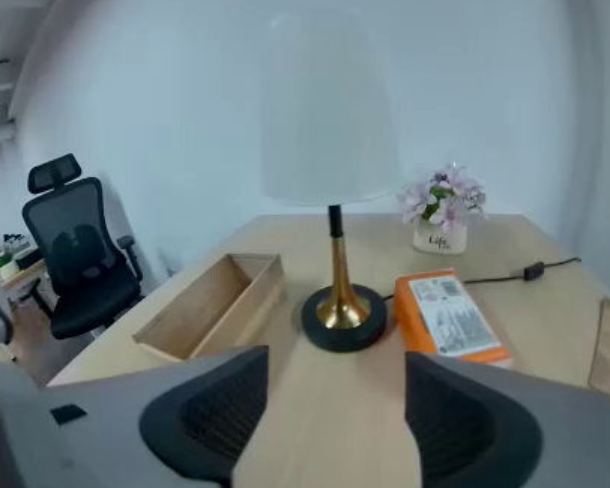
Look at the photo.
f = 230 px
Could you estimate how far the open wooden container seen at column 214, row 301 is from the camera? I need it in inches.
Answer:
It's roughly 15.1 in from the lens.
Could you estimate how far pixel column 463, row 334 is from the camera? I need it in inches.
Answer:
It's roughly 7.1 in from the lens.
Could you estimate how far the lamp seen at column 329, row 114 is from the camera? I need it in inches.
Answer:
It's roughly 6.5 in from the lens.
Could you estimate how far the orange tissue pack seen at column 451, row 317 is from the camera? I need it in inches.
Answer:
It's roughly 8.0 in from the lens.
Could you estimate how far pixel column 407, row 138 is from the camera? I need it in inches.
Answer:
It's roughly 22.7 in from the lens.
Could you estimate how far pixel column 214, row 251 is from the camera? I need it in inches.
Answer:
It's roughly 25.3 in from the lens.
